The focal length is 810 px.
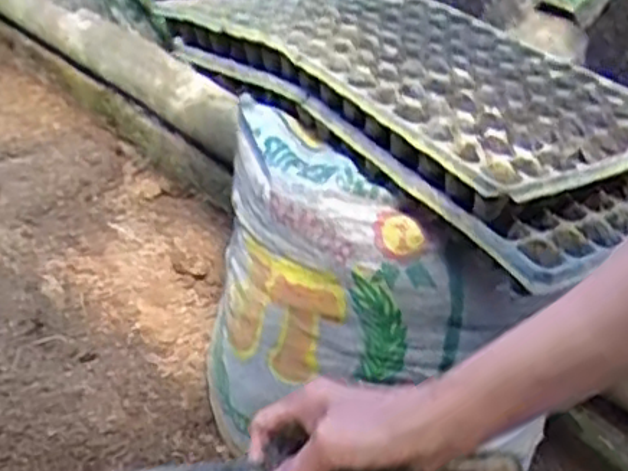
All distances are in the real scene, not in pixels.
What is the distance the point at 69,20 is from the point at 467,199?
1.120 meters

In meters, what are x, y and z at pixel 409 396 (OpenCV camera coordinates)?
(0.053, 0.092, 0.469)

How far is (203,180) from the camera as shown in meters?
1.377

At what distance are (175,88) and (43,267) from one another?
388 millimetres

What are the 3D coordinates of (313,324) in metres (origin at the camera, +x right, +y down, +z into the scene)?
(-0.002, 0.084, 0.763)

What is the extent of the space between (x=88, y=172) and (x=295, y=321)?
761 mm

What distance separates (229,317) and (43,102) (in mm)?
1011

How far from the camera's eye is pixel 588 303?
1.543 ft

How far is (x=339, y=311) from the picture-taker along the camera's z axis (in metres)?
0.742

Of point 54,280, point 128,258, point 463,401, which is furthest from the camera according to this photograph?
point 128,258

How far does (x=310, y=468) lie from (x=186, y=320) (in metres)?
0.675

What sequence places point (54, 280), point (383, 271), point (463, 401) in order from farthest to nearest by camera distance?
point (54, 280) → point (383, 271) → point (463, 401)

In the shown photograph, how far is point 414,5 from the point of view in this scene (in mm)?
929

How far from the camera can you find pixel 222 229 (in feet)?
4.369

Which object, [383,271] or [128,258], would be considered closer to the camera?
[383,271]

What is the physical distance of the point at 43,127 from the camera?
5.140ft

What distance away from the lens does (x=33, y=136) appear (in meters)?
1.538

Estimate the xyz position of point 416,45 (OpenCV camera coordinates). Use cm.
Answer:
(10.0, -18.9, 83.1)

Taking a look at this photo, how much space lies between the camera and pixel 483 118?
2.355ft

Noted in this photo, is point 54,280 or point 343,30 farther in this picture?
point 54,280

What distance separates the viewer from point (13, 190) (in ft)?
4.256

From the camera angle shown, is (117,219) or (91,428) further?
(117,219)

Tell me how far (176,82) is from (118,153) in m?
0.220
